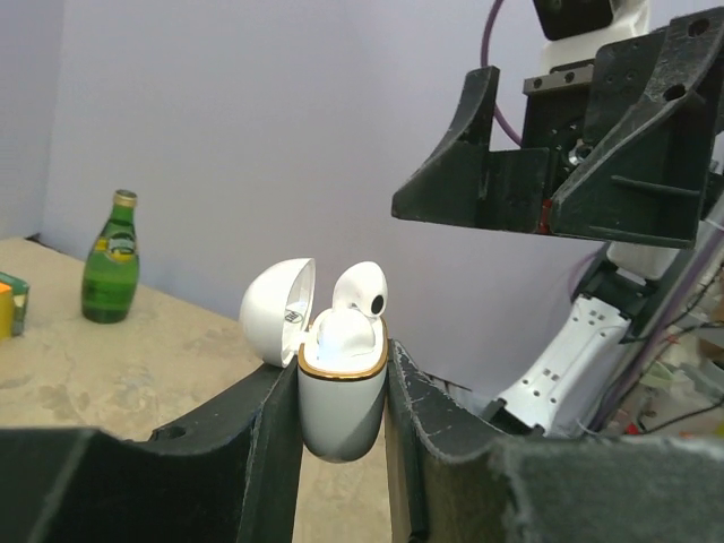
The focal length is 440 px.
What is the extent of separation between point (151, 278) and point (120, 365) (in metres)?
0.28

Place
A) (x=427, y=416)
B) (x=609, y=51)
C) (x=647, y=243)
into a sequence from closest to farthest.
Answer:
1. (x=427, y=416)
2. (x=647, y=243)
3. (x=609, y=51)

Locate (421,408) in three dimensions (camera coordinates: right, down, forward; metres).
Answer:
(0.010, 0.026, 0.084)

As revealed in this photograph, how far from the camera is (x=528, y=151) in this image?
0.26m

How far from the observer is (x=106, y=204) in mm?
759

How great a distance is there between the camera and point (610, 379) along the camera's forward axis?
0.73 metres

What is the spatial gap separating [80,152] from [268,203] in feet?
1.09

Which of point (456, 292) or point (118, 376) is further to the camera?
point (456, 292)

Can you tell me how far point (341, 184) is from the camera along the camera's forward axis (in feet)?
2.29

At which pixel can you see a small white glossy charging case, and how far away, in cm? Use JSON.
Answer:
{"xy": [341, 420], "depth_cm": 10.4}

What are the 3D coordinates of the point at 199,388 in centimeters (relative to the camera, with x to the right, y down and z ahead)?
(-21.9, 14.6, 56.6)

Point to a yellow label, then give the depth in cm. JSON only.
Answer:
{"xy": [120, 256], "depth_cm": 57.8}

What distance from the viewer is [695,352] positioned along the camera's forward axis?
0.80m

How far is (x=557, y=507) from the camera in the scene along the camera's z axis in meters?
0.03

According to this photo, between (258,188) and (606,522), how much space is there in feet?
2.40

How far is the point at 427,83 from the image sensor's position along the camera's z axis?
638 mm

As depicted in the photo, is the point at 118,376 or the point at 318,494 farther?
the point at 118,376

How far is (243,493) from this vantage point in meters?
0.06
